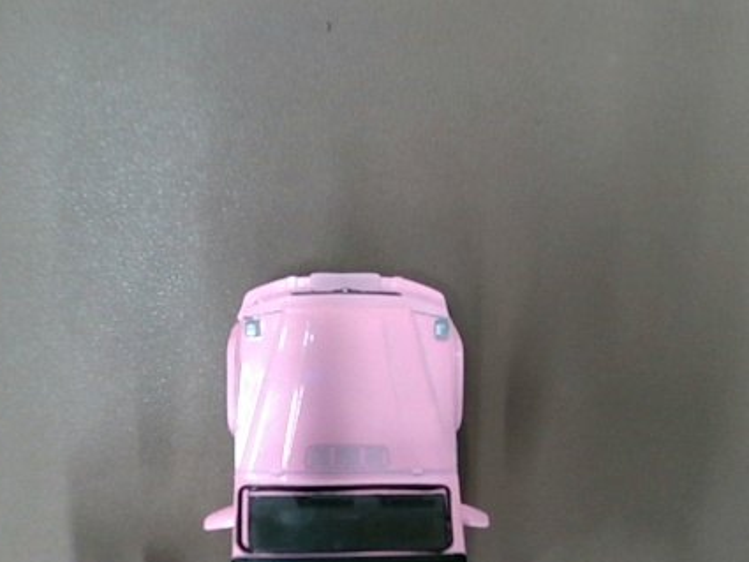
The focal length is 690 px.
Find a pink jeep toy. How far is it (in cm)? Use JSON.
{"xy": [349, 518], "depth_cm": 13.1}
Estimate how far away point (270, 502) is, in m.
0.134
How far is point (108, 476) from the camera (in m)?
0.171
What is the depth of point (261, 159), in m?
0.166
